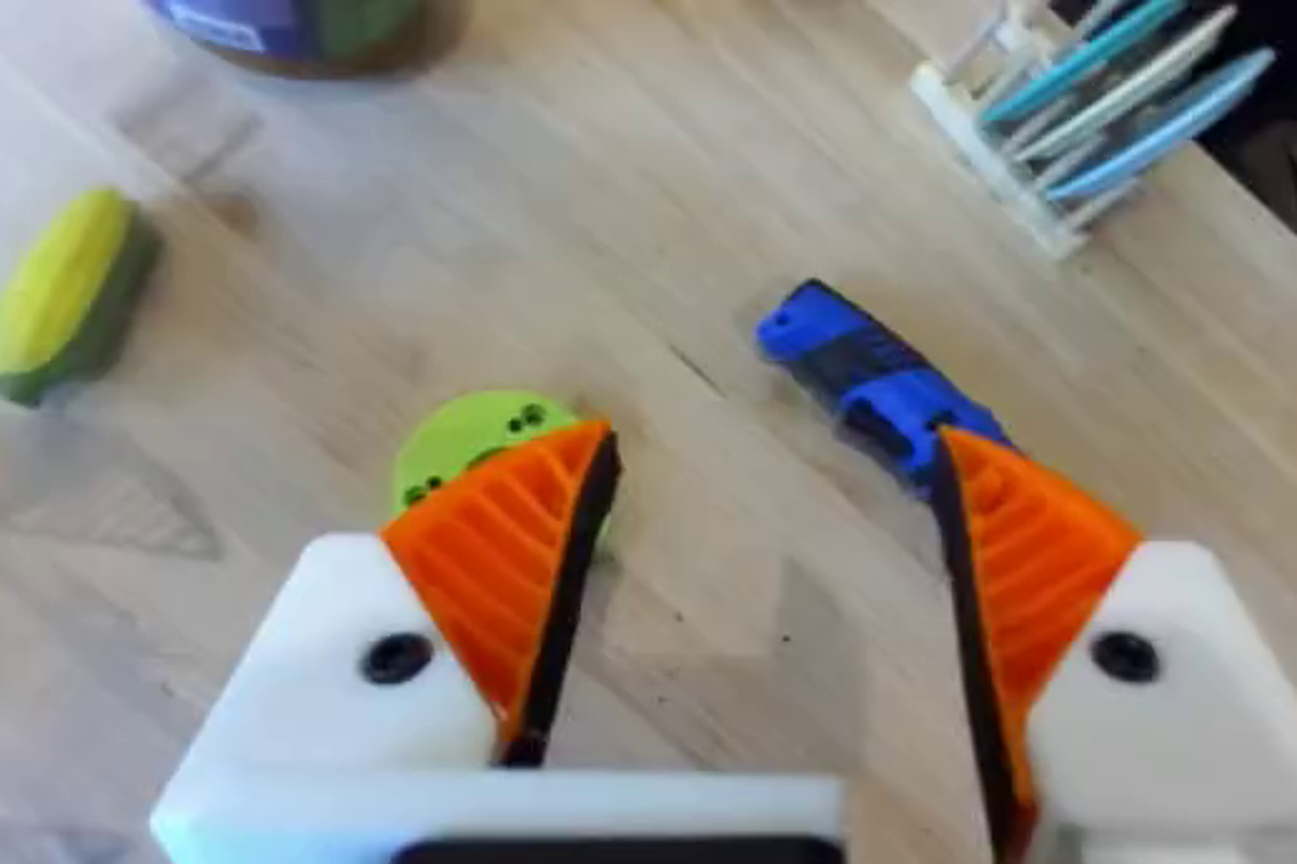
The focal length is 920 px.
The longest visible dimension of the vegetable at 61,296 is 3 inches.
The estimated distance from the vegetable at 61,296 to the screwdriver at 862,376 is 12 inches.
